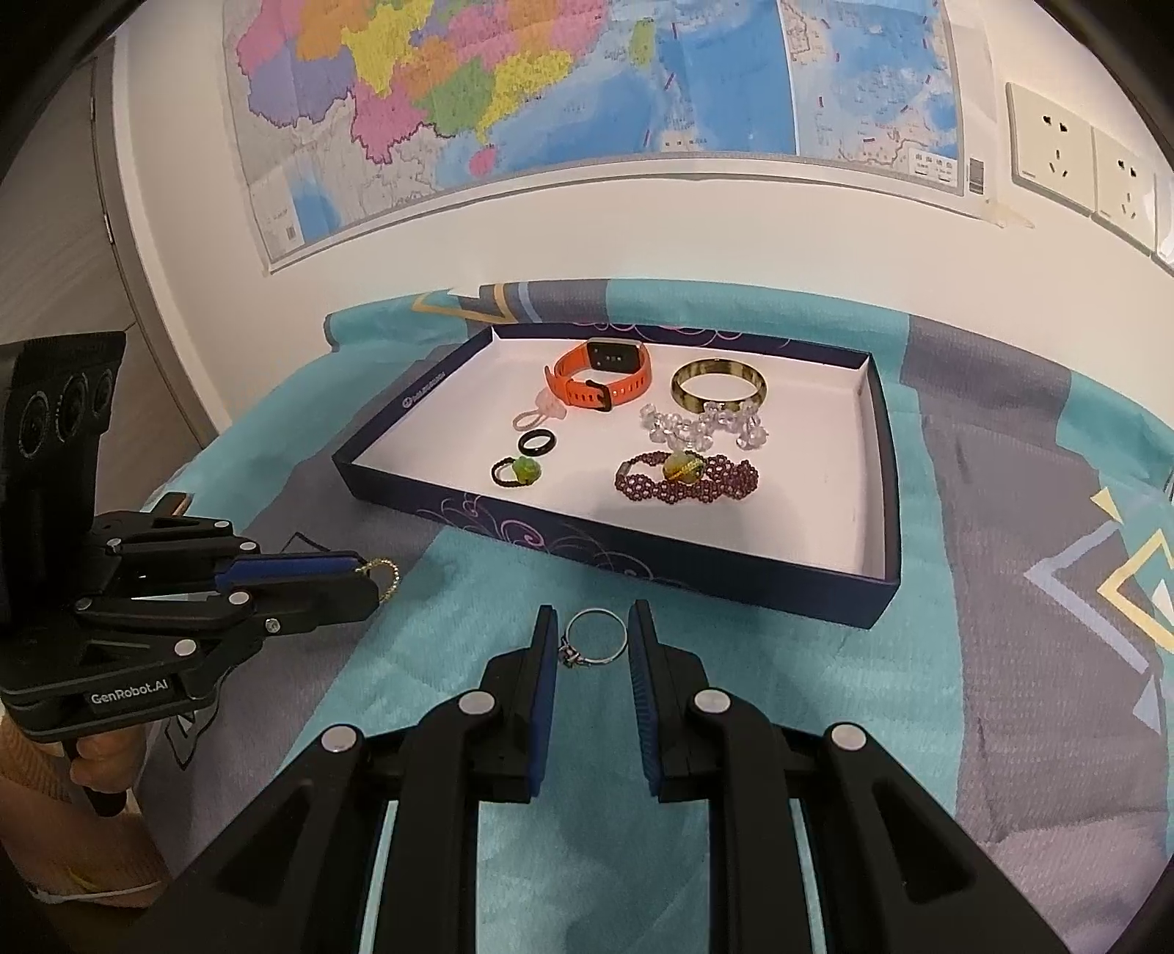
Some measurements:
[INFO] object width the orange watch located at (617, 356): 2.8in
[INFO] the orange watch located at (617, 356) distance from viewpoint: 11.9in
